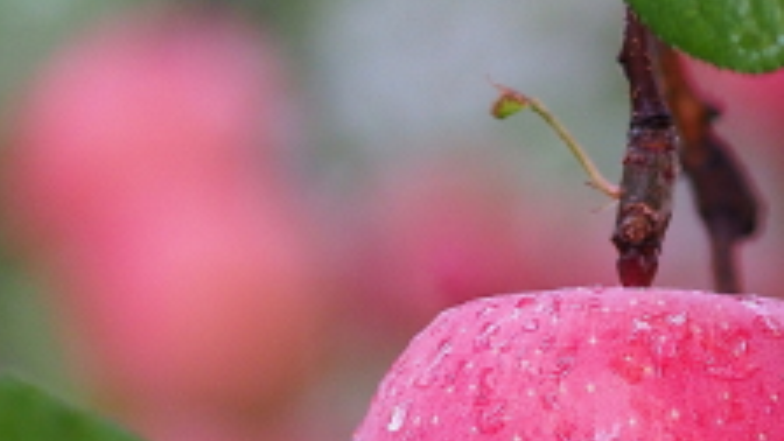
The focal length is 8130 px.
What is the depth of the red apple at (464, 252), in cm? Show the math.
Edge pixels: (352, 304), (603, 232)
True size ≈ 6.2 cm
Size in the image = √((603 - 352)² + (304 - 232)²) = 261 px
Depth = focal length · true size / size in the image = 8130 · 6.2 / 261 = 193.1 cm
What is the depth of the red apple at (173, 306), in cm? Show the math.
Edge pixels: (56, 292), (326, 292)
True size ≈ 6.9 cm
Size in the image = 326 - 56 = 270 px
Depth = focal length · true size / size in the image = 8130 · 6.9 / 270 = 207.8 cm
